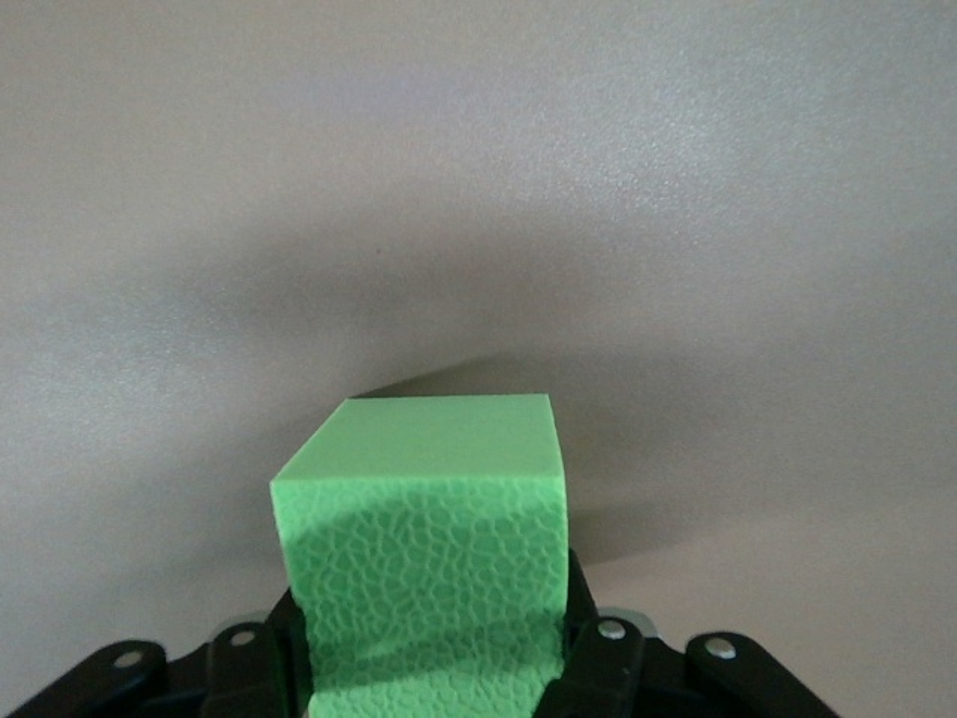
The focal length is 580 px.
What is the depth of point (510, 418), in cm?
15.0
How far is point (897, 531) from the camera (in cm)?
17.3
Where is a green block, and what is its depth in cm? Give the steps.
Location: (420, 507)
Edges: (286, 561), (565, 555)
Size in the image = sqrt((565 - 286)**2 + (561 - 555)**2) = 279 px
Physical size ~ 5.8 cm
Distance = focal length * physical size / size in the image = 580 * 5.8 / 279 = 12.1 cm
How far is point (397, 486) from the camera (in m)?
0.117
